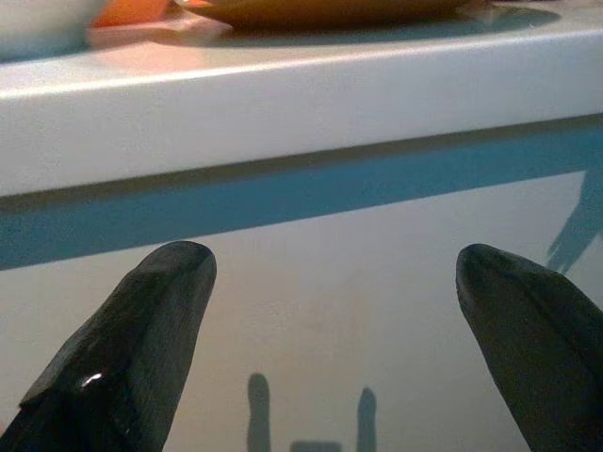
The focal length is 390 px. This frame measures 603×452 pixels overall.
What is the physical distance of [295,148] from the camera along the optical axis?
146 mm

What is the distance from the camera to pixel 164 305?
0.232 ft

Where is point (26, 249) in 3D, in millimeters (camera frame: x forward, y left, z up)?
(166, 121, -10)

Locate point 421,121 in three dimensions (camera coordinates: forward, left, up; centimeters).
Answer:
(15.0, -4.6, 4.1)

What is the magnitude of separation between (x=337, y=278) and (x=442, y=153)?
0.285 ft

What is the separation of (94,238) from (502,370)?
16.3 centimetres

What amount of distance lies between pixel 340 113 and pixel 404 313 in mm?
152

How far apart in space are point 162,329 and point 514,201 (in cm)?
20.3

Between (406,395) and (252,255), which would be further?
(406,395)

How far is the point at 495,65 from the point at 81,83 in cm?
14.6

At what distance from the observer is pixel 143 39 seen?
0.675 ft

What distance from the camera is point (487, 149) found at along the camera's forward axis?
18.5 centimetres

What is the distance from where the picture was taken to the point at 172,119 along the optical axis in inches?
5.17

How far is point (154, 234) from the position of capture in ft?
0.572

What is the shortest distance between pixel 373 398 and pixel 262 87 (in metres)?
0.260

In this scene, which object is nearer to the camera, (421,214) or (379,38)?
(379,38)

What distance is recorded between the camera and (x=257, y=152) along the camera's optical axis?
144 millimetres

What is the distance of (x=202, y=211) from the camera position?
0.173 m

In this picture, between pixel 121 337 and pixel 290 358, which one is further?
pixel 290 358

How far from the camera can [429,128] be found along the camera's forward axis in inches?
6.00

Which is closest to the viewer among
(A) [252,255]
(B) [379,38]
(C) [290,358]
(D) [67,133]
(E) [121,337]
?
(E) [121,337]

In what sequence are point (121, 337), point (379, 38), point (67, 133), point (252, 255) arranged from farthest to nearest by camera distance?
point (252, 255) → point (379, 38) → point (67, 133) → point (121, 337)

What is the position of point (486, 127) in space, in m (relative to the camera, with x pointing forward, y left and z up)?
(0.158, -0.075, 0.041)
